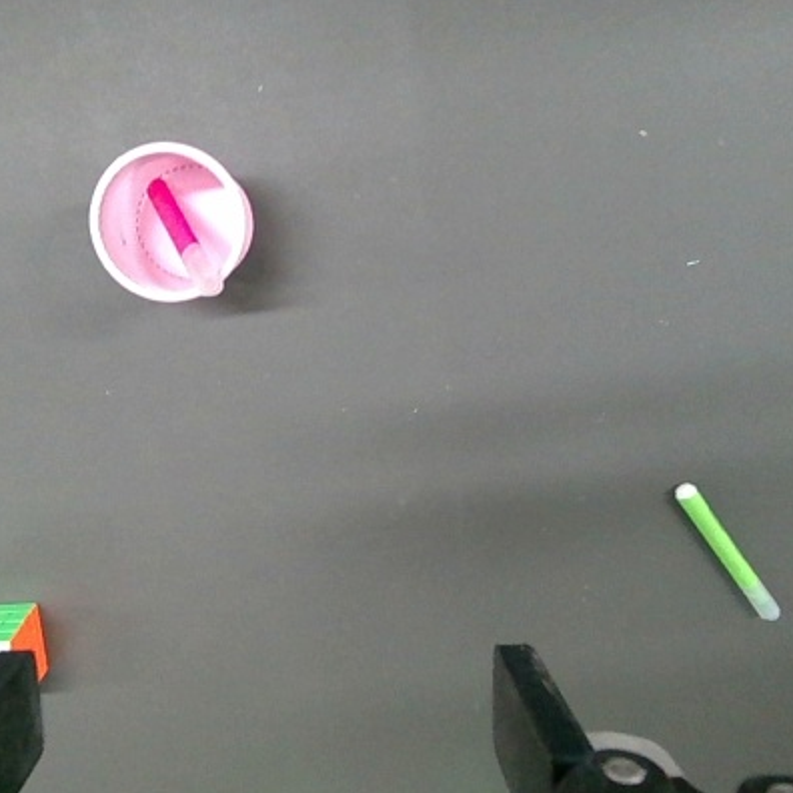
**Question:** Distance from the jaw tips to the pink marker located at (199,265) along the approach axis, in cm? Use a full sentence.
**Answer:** Projected onto the approach axis, the distance from the fingertips to the pink marker located at (199,265) comes to 34.2 centimeters.

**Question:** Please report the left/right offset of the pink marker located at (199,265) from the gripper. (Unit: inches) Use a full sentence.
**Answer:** The side offset from the fingertips to the pink marker located at (199,265) works out to 2.6 inches left.

